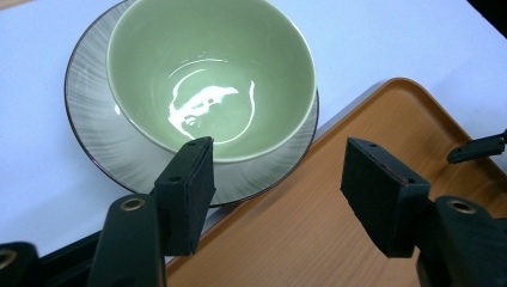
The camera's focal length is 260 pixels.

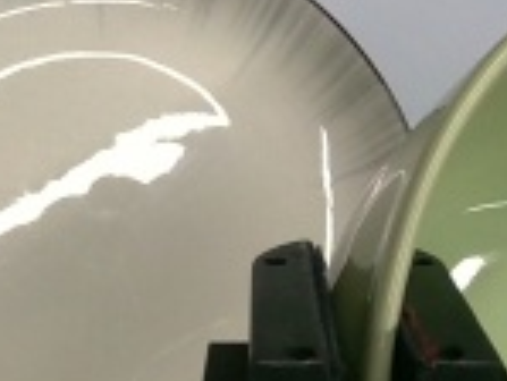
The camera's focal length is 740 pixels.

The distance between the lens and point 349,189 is 30 centimeters.
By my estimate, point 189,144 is 30 centimeters from the camera.
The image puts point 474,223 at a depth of 18 centimeters.
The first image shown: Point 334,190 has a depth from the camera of 26 centimeters.
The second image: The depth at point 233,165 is 30 centimeters.
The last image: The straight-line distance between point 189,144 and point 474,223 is 14 centimeters.
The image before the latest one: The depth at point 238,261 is 22 centimeters.
